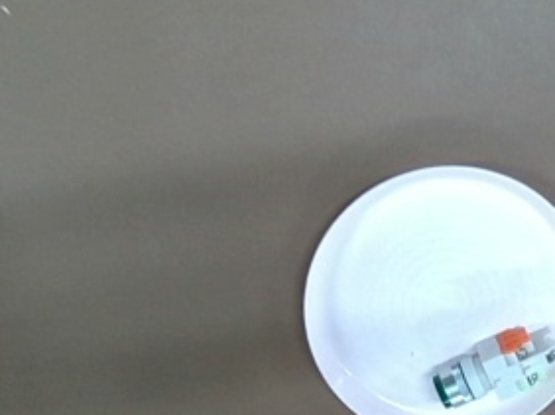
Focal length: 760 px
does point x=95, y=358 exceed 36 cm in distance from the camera yep
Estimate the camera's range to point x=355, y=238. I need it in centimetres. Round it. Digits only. 48
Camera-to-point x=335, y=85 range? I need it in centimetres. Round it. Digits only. 48
